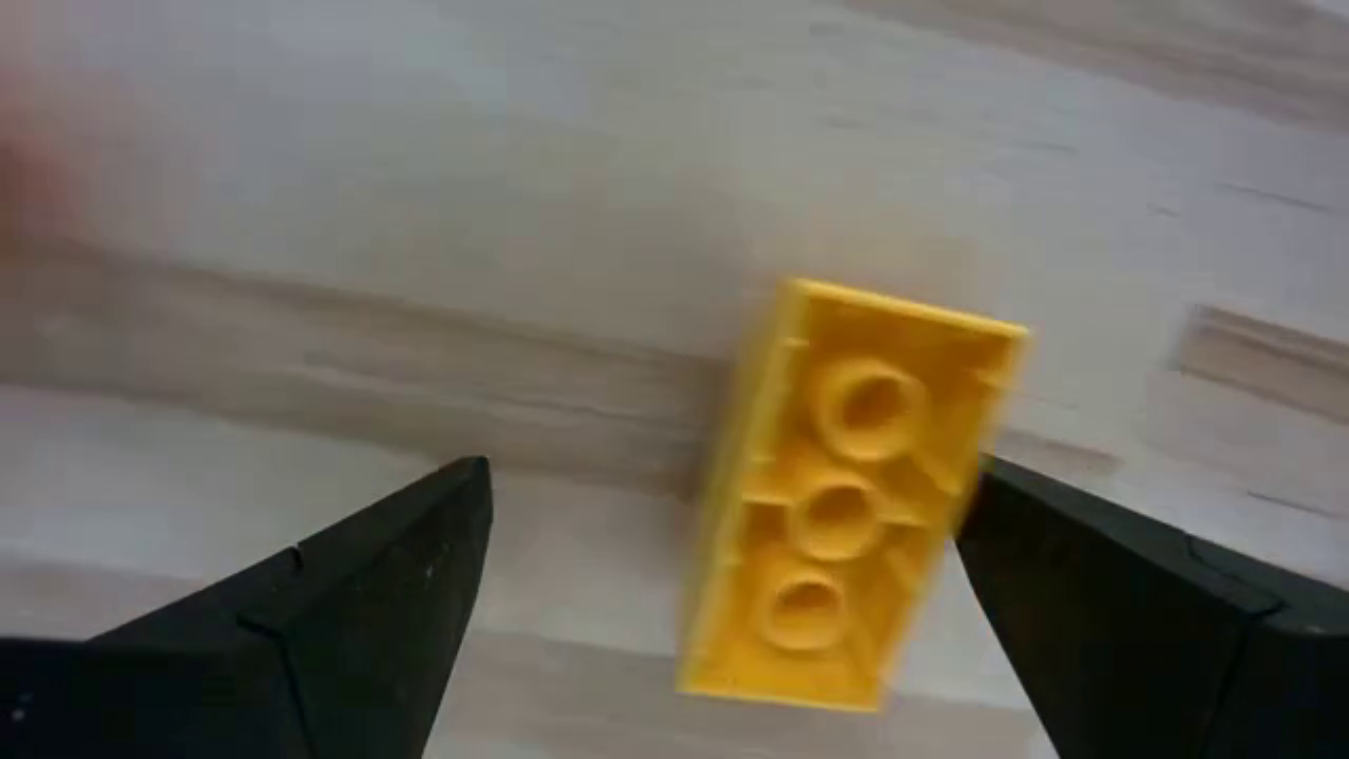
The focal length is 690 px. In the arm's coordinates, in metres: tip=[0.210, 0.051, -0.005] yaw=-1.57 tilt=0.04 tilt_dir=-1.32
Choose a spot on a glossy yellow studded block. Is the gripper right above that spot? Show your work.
Glossy yellow studded block: at (856, 496)
Spot straight below the gripper: (739, 491)
Error right in the picture ≈ 0.015 m
Error up in the picture ≈ 0.006 m
Picture right, in the arm's axes = (cos(yaw), sin(yaw)) = (cos(-1.57), sin(-1.57)) = (0.001, -1.000)
Picture up, in the arm's axes = (-sin(yaw), cos(yaw)) = (1.000, 0.001)
Move = error right × picture right + error up × picture up = 0.015 × (0.001, -1.000) + 0.006 × (1.000, 0.001) = (0.006, -0.015) m
New position = tip + move = (0.210, 0.051) + (0.006, -0.015) = (0.216, 0.036) m
Distance to move = √(0.006² + (-0.015)²) = 0.016 m
Lined up (within 0.02 m)? 0.016 < 0.02, so yes
